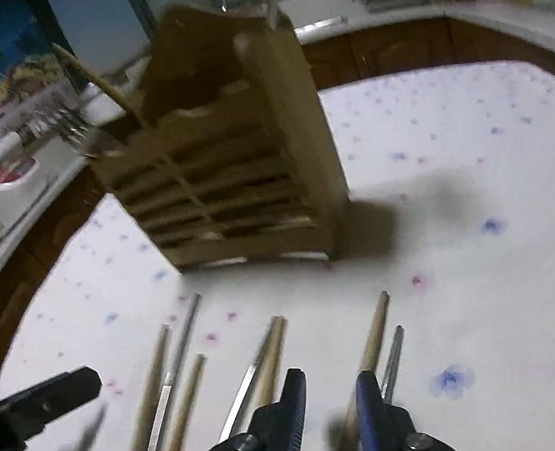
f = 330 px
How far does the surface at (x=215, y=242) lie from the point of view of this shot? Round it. Its depth is about 23 centimetres.
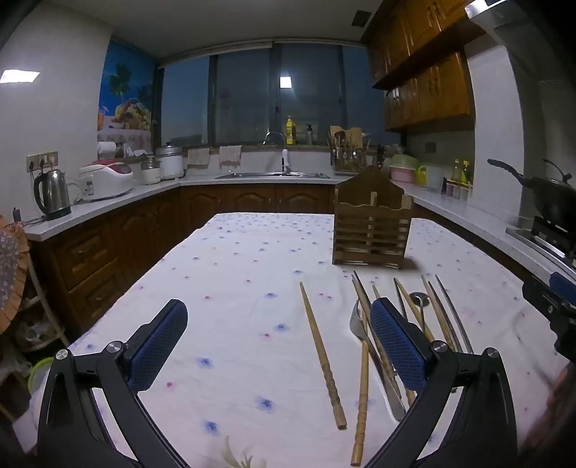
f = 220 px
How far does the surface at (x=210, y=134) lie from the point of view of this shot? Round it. Its depth is about 203 centimetres.
